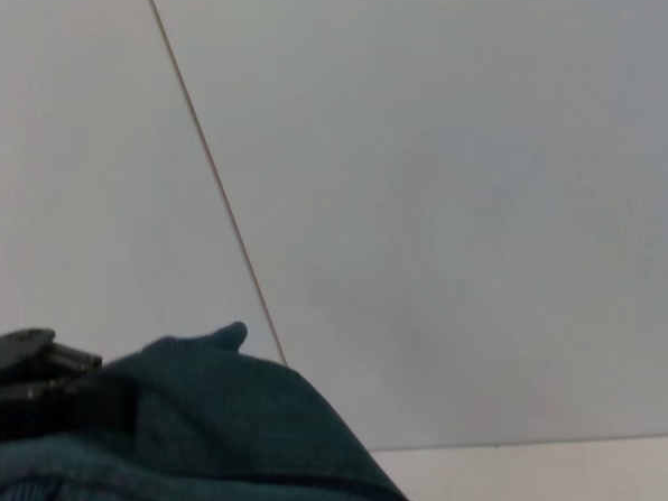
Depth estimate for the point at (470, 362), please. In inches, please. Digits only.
17.8
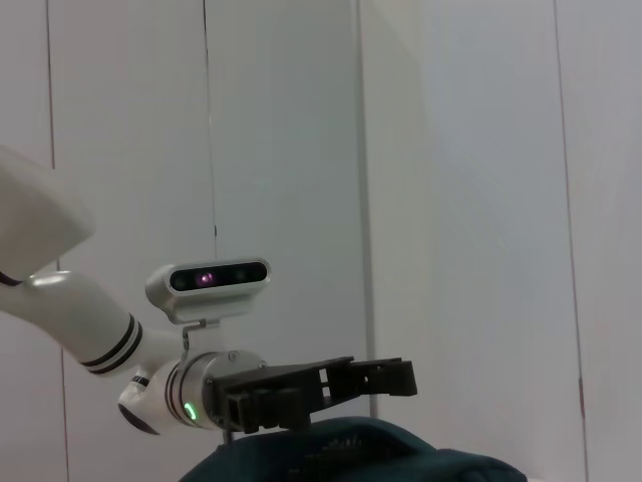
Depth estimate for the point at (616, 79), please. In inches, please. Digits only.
24.4
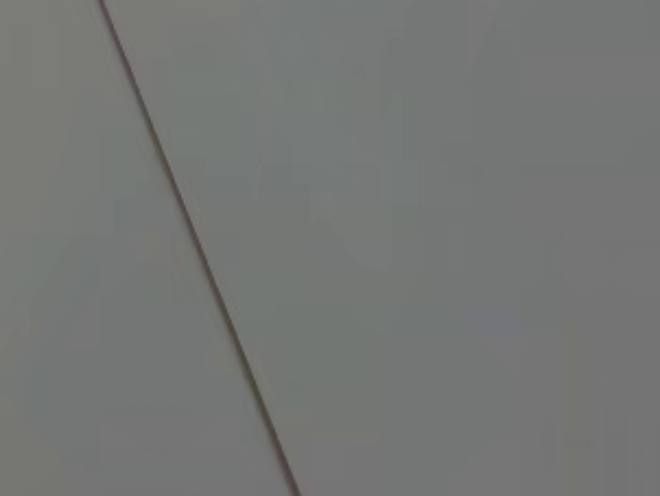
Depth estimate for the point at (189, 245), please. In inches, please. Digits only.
22.0
